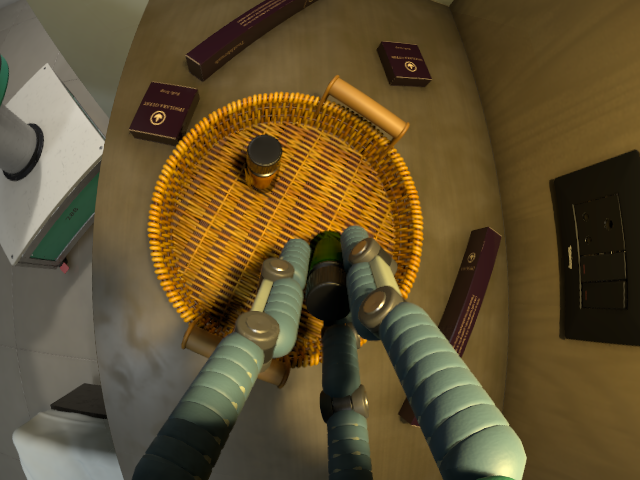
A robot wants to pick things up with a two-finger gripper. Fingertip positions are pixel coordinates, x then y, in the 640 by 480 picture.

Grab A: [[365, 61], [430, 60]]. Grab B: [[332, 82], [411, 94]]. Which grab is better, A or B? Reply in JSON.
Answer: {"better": "A", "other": "slips"}

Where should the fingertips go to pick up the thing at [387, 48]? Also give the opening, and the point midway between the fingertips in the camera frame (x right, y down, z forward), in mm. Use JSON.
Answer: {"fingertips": [[391, 39], [416, 97]], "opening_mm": 83, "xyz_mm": [92, -190, 293]}

